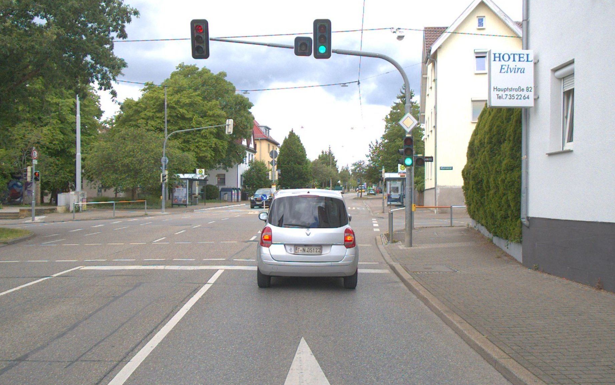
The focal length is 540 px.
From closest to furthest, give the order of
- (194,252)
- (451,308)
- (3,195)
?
(451,308) → (194,252) → (3,195)

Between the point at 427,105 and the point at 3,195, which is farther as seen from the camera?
the point at 3,195

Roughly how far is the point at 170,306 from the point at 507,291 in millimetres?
4810

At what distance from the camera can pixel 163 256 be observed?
13.0 meters

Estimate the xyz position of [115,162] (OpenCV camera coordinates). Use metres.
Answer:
(-15.48, -2.31, 43.59)

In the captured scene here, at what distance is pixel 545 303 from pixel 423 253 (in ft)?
21.4

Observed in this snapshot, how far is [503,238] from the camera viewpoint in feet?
45.6

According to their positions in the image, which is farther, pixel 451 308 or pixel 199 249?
pixel 199 249

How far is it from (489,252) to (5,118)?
57.8ft

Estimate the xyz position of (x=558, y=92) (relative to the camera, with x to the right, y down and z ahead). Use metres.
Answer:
(4.45, -1.70, 9.58)

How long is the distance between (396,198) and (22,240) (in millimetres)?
34731

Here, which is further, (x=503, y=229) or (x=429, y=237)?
(x=429, y=237)

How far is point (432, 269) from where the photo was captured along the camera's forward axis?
10.5 meters

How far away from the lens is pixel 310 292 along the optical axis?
8422 millimetres

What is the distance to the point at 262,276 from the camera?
27.8 ft

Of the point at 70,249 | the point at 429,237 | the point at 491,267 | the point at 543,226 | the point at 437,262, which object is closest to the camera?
the point at 543,226

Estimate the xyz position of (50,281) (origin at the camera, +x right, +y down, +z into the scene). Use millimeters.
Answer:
(-4483, 1477, 9482)

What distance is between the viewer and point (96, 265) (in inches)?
459

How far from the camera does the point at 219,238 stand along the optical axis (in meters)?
17.8

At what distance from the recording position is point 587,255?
8.47m

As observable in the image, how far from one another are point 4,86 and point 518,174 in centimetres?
2099

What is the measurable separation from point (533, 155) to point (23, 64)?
1758 cm

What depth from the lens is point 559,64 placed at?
936cm
